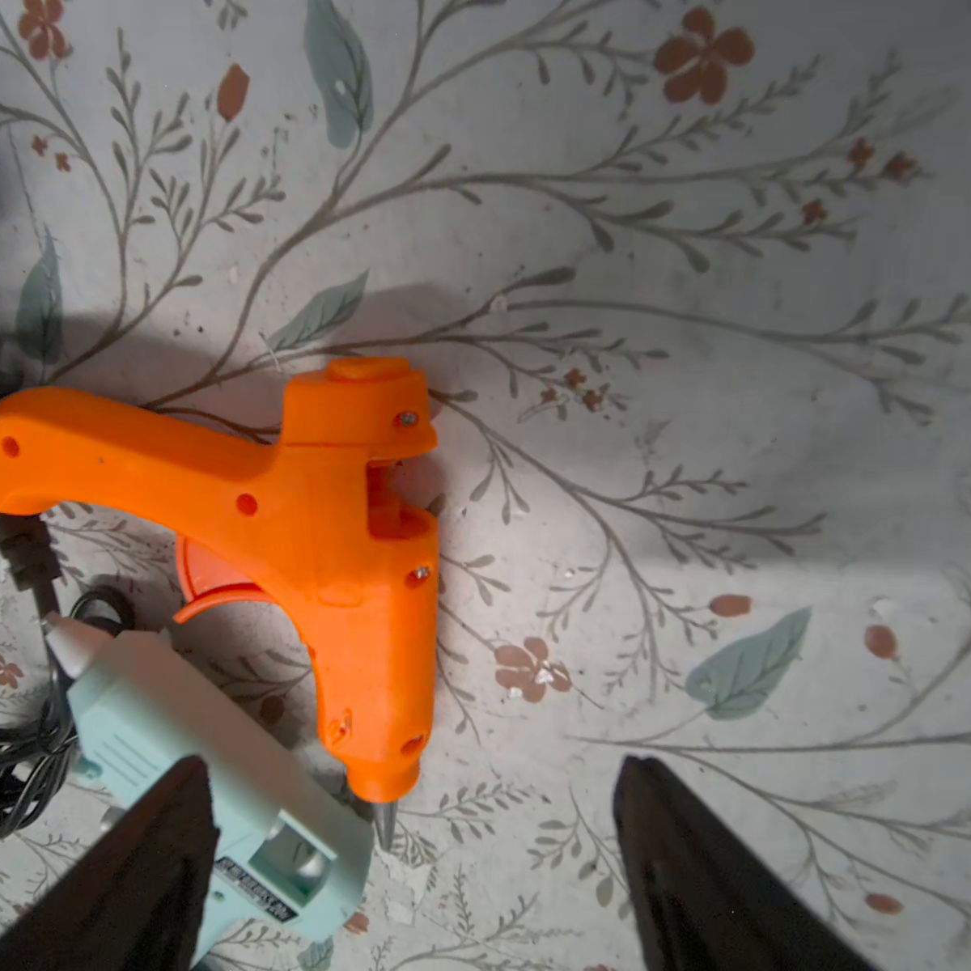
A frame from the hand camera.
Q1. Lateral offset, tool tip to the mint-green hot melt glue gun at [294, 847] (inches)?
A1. 1.5 left

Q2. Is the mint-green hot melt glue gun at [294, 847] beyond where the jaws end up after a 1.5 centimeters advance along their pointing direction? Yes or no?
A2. yes

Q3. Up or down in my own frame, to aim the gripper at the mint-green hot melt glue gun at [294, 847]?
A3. down

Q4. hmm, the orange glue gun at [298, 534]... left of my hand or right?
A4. left

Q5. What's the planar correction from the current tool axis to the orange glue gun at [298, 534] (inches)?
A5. 1.1 left, 0.9 up

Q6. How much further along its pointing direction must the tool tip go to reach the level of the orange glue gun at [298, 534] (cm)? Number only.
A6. 4.1

